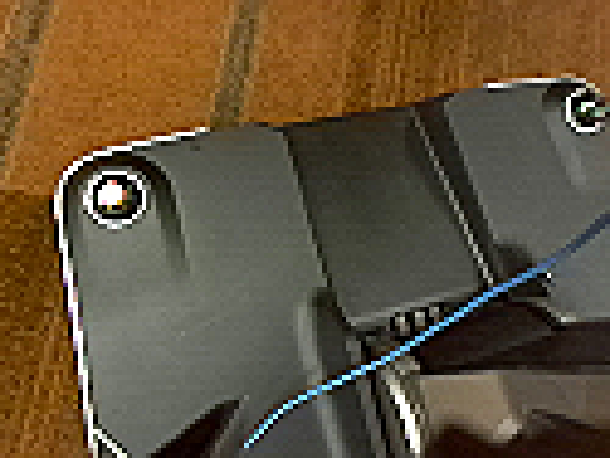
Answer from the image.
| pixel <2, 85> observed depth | 667 millimeters |
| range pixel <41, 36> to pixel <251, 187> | 494 millimeters |
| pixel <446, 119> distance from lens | 512 millimeters |
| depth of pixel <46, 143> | 640 millimeters |
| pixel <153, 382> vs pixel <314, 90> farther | pixel <314, 90> |
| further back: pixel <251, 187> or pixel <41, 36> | pixel <41, 36> |
